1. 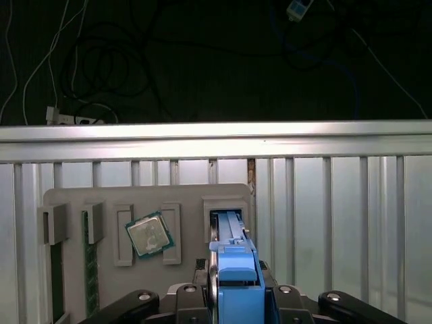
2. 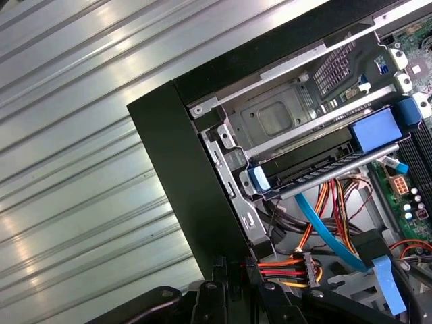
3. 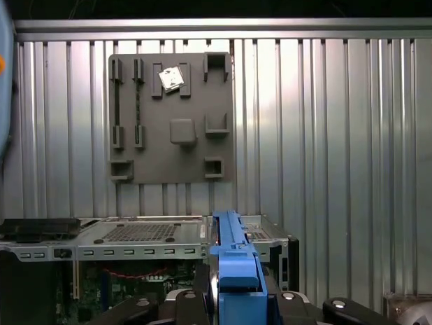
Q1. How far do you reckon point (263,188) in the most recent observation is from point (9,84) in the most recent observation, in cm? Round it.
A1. 45 centimetres

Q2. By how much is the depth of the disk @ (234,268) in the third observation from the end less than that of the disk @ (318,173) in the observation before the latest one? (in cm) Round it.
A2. 7 centimetres

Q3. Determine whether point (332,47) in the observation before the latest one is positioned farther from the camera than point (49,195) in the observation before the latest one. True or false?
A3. false

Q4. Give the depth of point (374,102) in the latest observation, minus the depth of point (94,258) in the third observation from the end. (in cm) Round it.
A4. 23 centimetres

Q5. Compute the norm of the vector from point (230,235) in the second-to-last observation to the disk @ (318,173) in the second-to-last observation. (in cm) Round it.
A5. 8 centimetres

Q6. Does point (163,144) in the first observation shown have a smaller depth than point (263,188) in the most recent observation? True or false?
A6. true

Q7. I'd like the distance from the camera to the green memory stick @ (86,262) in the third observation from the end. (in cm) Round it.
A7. 25 centimetres

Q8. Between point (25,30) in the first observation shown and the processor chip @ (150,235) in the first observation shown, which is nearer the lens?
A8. the processor chip @ (150,235) in the first observation shown

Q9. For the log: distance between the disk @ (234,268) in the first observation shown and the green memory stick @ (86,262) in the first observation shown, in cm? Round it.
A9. 19 centimetres

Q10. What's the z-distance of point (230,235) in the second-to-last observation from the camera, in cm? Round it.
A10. 17 centimetres

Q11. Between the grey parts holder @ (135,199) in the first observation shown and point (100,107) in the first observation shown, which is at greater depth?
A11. point (100,107) in the first observation shown

